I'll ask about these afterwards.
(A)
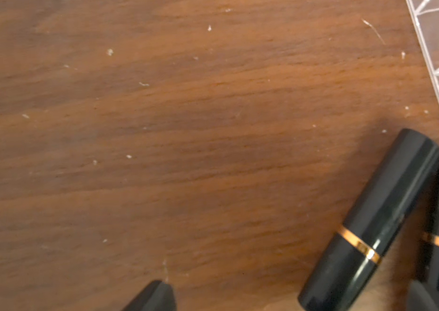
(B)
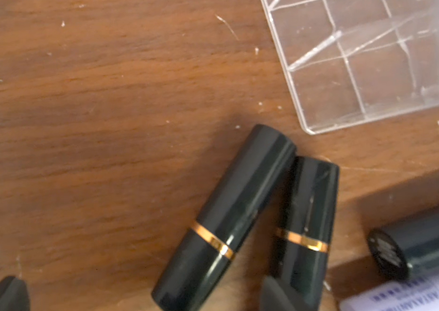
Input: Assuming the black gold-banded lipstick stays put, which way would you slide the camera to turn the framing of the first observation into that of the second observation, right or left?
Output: Right
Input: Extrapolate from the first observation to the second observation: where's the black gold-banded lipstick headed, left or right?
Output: Left
